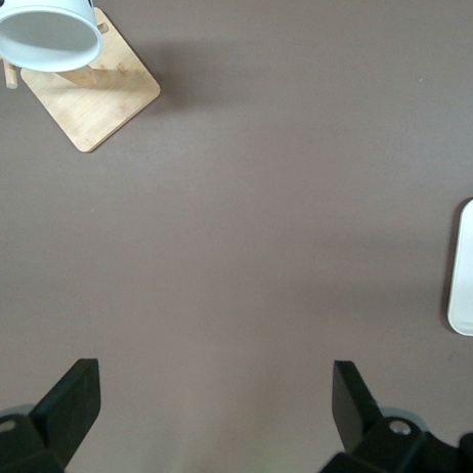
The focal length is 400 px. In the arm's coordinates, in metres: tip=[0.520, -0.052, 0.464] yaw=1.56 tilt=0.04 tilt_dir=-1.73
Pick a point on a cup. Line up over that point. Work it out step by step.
Cup: pixel (42, 28)
Going straight down, the gripper lands at: (246, 246)
Offset right in the picture ≈ -0.160 m
Offset up in the picture ≈ 0.223 m
Picture right, in the arm's axes = (cos(yaw), sin(yaw)) = (cos(1.56), sin(1.56)) = (0.011, 1.000)
Picture up, in the arm's axes = (-sin(yaw), cos(yaw)) = (-1.000, 0.011)
Move = offset right · picture right + offset up · picture up = -0.160 · (0.011, 1.000) + 0.223 · (-1.000, 0.011) = (-0.225, -0.158) m
New position = tip + move = (0.520, -0.052) + (-0.225, -0.158) = (0.295, -0.210) m
Length of the move = √((-0.225)² + (-0.158)²) = 0.275 m
Lined up already (within 0.02 m)? 0.275 ≥ 0.02, so no
